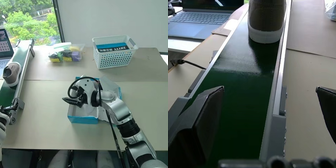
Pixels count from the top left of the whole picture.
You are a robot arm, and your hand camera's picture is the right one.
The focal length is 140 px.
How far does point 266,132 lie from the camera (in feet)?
0.398

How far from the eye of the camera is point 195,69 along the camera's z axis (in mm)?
262

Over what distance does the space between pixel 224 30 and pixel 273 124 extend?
1.053 feet

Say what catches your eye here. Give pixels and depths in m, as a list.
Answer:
- shoe [266,17]: 0.189 m
- green conveyor [240,90]: 0.155 m

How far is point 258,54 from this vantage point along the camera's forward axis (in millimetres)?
199

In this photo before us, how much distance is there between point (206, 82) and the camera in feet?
0.556

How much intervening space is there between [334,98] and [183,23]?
578mm

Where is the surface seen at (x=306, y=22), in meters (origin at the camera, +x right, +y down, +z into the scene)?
(0.159, -0.180, 0.391)

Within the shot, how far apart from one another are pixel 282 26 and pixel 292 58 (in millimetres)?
86

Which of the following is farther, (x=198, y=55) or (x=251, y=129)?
(x=198, y=55)

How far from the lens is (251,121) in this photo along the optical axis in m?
0.131

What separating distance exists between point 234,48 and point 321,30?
0.898ft

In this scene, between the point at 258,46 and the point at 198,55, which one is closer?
the point at 258,46

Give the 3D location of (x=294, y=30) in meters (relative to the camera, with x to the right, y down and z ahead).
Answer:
(0.115, -0.145, 0.362)

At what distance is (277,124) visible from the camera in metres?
0.124

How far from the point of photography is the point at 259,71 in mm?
173

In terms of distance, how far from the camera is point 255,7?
0.189 metres
